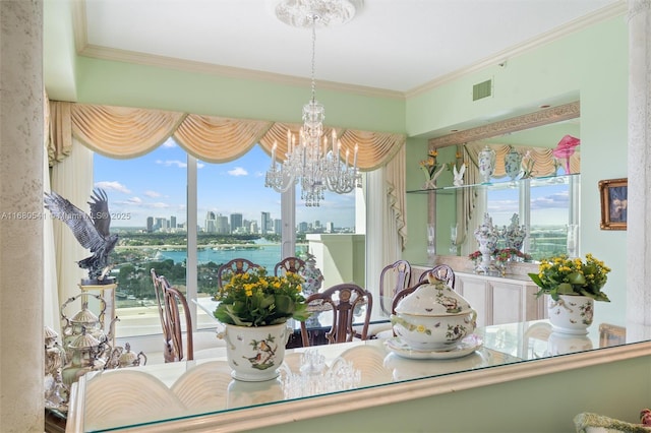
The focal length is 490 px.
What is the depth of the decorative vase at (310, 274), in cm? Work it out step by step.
Endpoints: (308, 251), (313, 294)
Physical span ≈ 33.5 cm
Apparent span = √((313 − 308)² + (294 − 251)²) = 43 px
Depth = focal length × physical span / apparent span = 490 × 33.5 / 43 = 381.7 cm
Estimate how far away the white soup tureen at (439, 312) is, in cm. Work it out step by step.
Endpoints: (405, 345), (457, 293)
Physical span ≈ 20.4 cm
Apparent span = √((457 − 405)² + (345 − 293)²) = 74 px
Depth = focal length × physical span / apparent span = 490 × 20.4 / 74 = 135.1 cm
